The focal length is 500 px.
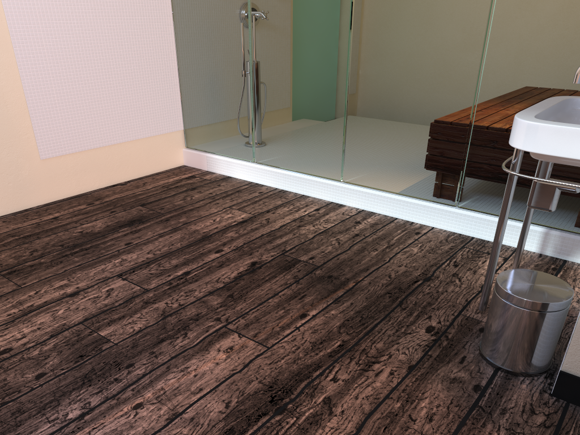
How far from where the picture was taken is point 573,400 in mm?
1461

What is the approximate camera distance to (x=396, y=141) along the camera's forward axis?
8.65ft

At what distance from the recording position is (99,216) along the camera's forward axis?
2785 mm

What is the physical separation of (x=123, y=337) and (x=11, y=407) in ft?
1.32

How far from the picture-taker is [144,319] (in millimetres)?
1855

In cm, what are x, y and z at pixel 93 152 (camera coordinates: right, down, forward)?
(-122, -53, 312)

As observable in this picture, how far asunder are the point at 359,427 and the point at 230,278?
94 cm

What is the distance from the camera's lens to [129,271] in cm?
219

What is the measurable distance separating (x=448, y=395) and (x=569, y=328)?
635mm

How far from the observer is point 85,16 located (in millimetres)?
2853

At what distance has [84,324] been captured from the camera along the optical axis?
1820 millimetres

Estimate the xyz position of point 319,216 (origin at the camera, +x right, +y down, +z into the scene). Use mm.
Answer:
(162, -116, 2790)

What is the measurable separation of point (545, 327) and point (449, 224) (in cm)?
117

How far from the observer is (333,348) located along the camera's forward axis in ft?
5.59

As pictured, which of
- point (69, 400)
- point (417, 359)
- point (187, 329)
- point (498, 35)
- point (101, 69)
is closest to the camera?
point (69, 400)

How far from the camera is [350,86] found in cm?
269

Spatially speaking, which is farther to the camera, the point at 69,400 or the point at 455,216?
the point at 455,216

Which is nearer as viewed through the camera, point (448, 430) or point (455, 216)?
point (448, 430)

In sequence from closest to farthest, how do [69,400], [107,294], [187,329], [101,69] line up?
[69,400] < [187,329] < [107,294] < [101,69]

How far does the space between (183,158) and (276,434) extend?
2703 millimetres

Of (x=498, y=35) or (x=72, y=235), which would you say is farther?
(x=72, y=235)

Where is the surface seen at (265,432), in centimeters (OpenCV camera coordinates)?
(-7, 53, 137)

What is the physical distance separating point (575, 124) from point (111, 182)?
273 cm
